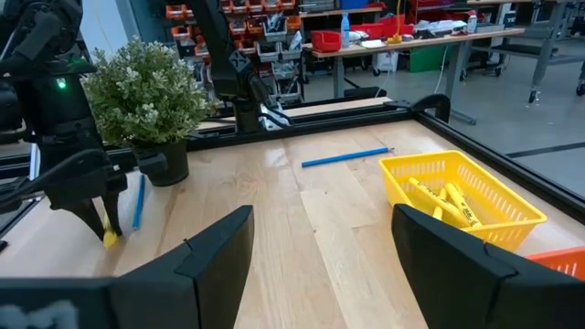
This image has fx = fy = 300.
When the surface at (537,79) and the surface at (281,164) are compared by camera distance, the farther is the surface at (537,79).
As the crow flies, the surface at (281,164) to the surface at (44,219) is 37.4 cm.
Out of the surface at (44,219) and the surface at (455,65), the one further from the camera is the surface at (455,65).
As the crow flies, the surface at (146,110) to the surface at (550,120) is 351.9 cm.
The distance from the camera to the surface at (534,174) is 40.6 cm.
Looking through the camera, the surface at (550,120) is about 272.9 cm away.
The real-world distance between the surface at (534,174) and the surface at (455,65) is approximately 298.9 cm.
